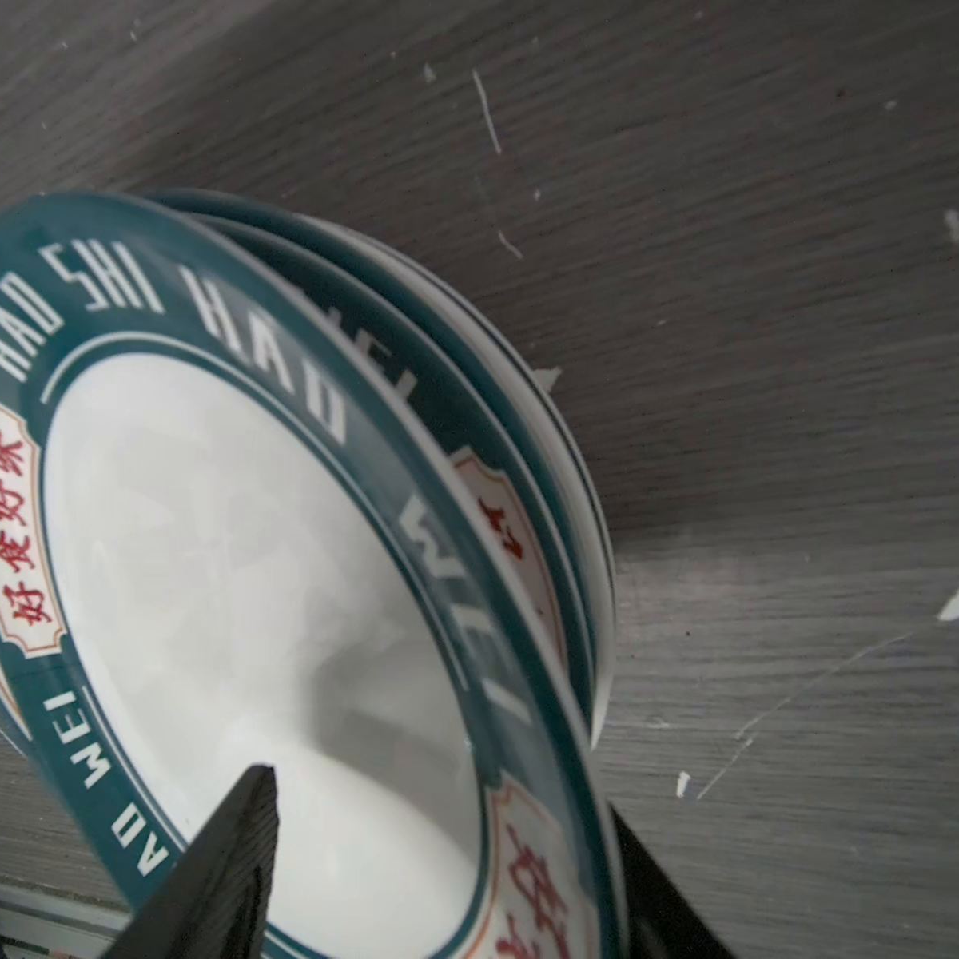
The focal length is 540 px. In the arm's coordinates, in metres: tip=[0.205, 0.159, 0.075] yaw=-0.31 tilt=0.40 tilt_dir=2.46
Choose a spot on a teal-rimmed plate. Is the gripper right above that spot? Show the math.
Teal-rimmed plate: at (228, 547)
Where the gripper would land: (507, 607)
Gap right in the picture: about -0.045 m
Gap up in the picture: about 0.033 m
Picture right, in the arm's axes = (cos(yaw), sin(yaw)) = (cos(-0.31), sin(-0.31)) = (0.952, -0.305)
Picture up, in the arm's axes = (-sin(yaw), cos(yaw)) = (0.305, 0.952)
Move = gap right * picture right + gap up * picture up = -0.045 * (0.952, -0.305) + 0.033 * (0.305, 0.952) = (-0.033, 0.045) m
New position = tip + move = (0.205, 0.159) + (-0.033, 0.045) = (0.172, 0.204) m
Distance to move = sqrt((-0.033)^2 + 0.045^2) = 0.056 m
Lined up (within 0.02 m)? 0.056 >= 0.02, so no
